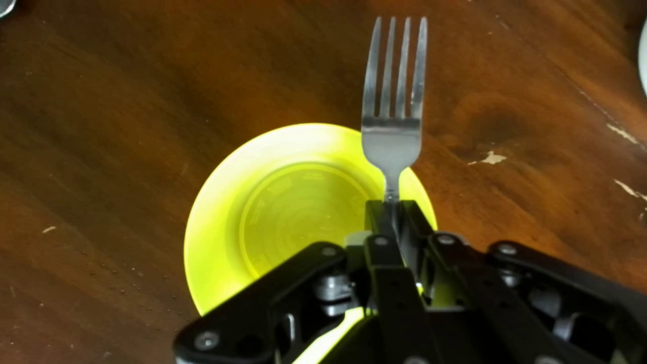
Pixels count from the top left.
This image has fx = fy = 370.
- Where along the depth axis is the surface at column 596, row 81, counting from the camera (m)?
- It's about 0.236m away.
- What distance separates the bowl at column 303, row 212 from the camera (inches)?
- The camera is 8.6in from the bowl at column 303, row 212.
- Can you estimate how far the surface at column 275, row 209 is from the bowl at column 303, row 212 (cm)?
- I'd say 1.6cm.
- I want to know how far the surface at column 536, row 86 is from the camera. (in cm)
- It's 23.1cm away.
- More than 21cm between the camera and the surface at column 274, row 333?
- no
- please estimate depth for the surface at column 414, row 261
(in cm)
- It's roughly 14.2cm from the lens.
